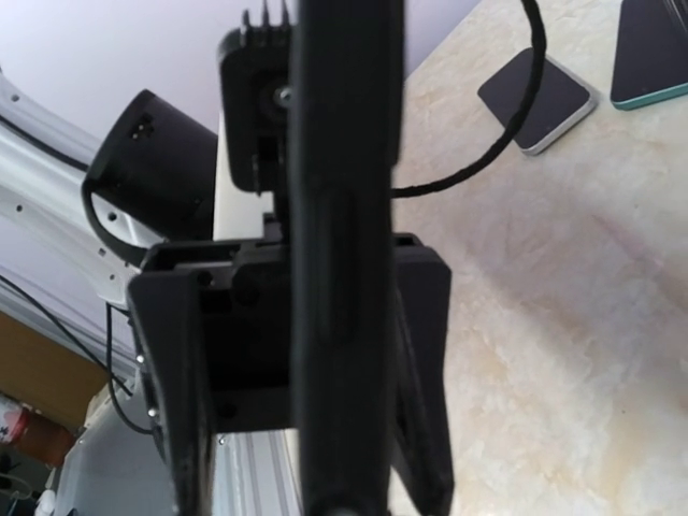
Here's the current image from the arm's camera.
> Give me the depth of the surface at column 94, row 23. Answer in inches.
The surface at column 94, row 23 sits about 24.3 inches away.
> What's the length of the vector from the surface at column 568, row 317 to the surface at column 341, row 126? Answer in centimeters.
Just about 28.5 centimeters.
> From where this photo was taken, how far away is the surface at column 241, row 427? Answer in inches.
The depth is 7.5 inches.
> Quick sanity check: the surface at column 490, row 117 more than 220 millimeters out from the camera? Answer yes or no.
Yes.
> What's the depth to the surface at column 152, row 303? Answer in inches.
About 5.9 inches.
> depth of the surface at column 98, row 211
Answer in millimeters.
Looks like 296 millimeters.
